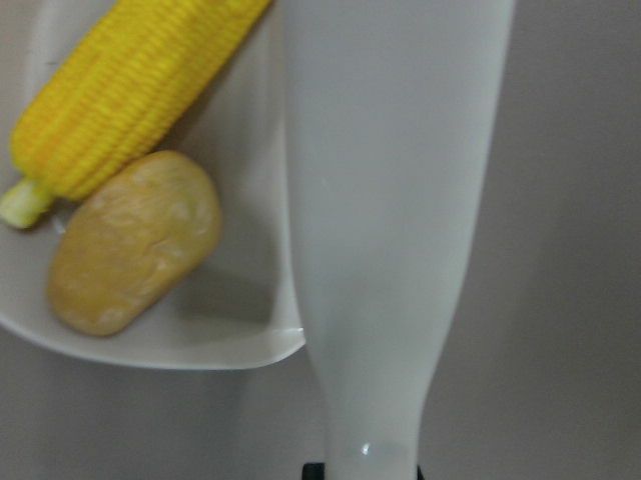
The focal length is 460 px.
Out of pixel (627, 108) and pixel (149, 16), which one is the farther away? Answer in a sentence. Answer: Checking pixel (627, 108) against pixel (149, 16), the farther from the camera turns out to be pixel (627, 108).
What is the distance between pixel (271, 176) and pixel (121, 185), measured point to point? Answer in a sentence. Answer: The real-world distance between pixel (271, 176) and pixel (121, 185) is approximately 79 mm.
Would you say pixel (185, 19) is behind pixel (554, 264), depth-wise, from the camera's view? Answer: no
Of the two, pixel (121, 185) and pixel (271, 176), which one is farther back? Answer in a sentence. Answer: Depth comparison of pixel (121, 185) and pixel (271, 176): the farther is pixel (271, 176).
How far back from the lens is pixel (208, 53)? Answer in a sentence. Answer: The depth of pixel (208, 53) is 210 mm.
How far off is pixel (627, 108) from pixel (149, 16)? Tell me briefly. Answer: Straight-line distance, pixel (149, 16) to pixel (627, 108): 241 mm.
